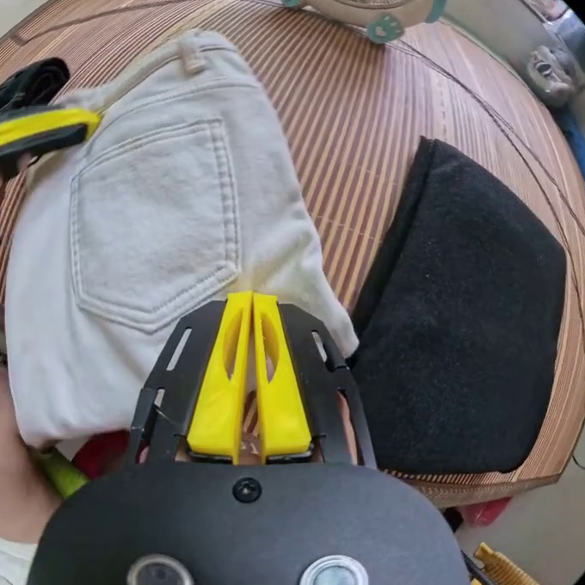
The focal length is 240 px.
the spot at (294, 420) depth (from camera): 6.5 centimeters
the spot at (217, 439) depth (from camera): 5.6 centimeters
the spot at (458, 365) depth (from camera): 19.5 centimeters
